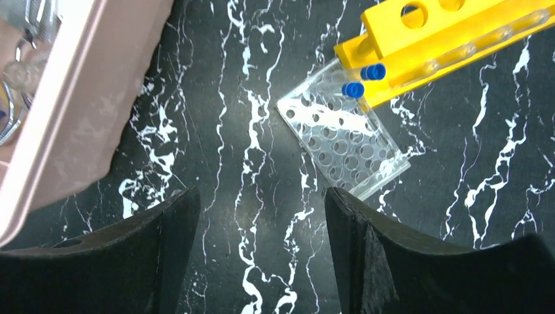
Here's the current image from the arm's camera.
the point at x=368, y=86 depth value - 29.3 centimetres
spatial distance the point at x=303, y=290 to the point at x=28, y=193 - 27.3 centimetres
the point at x=380, y=195 distance from viewpoint - 32.0 centimetres
the point at x=28, y=193 observed depth - 17.7 centimetres
